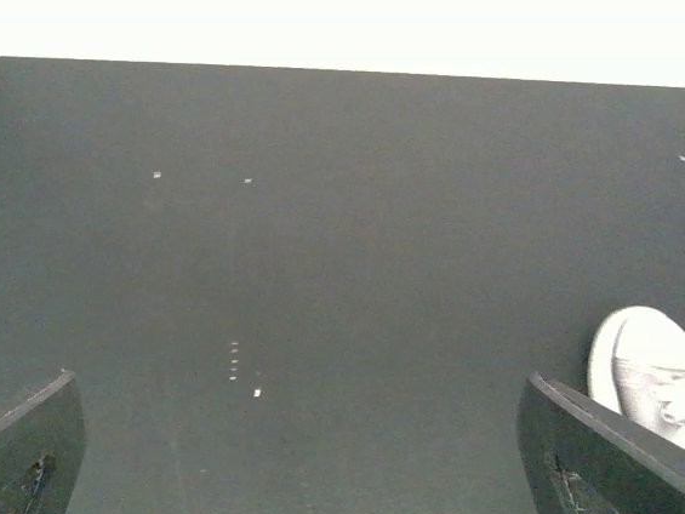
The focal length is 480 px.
Measured along the approach axis, the fingertips are short of the shoe by 0.222 meters.
Measured against the claw, the shoe lies right.
